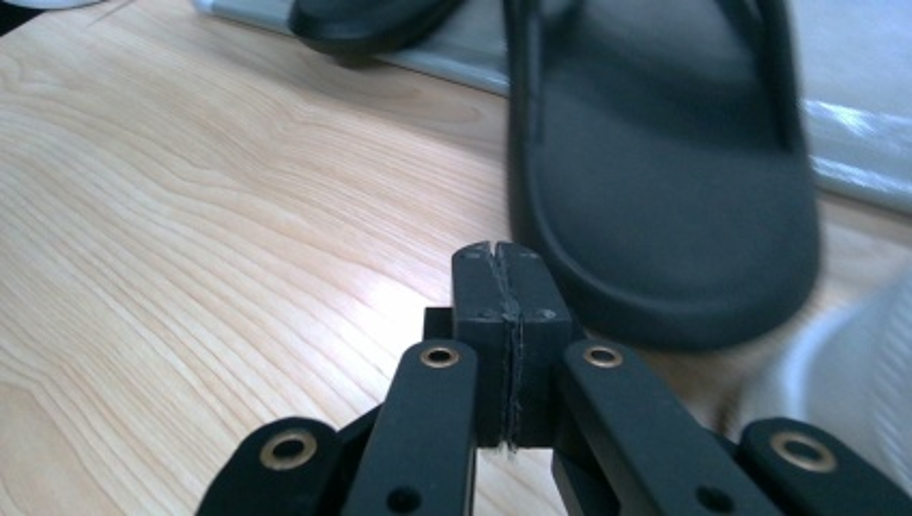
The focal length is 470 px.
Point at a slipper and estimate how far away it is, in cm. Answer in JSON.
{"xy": [663, 209], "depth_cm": 13.3}
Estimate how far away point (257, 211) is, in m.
0.221
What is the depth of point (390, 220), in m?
0.204
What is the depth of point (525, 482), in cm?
13.8
